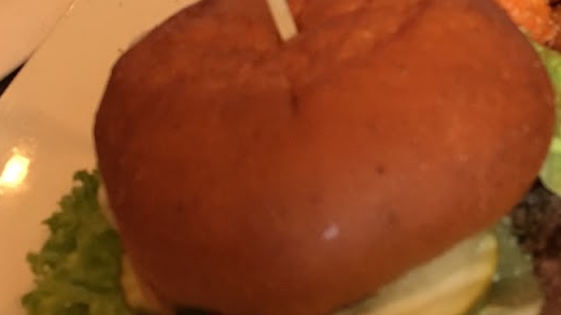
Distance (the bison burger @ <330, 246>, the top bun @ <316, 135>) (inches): 1
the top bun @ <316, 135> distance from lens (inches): 12
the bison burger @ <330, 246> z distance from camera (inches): 12
